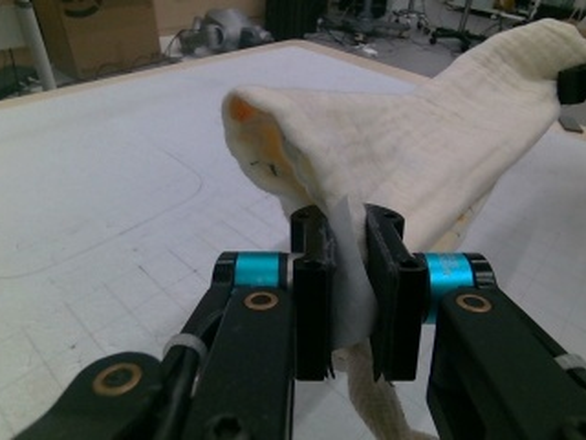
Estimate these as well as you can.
Operator: Could you estimate how far point (97, 345) is from the camera?
A) 18.4 cm
B) 31.4 cm
C) 53.7 cm
Robot: A
Operator: Can you tell me whether point (442, 59) or point (17, 175) is closer to the camera?
A) point (17, 175)
B) point (442, 59)
Robot: A
Operator: What is the depth value of point (136, 277)?
A) 64.5 cm
B) 37.4 cm
C) 111.2 cm
D) 21.7 cm
Robot: D
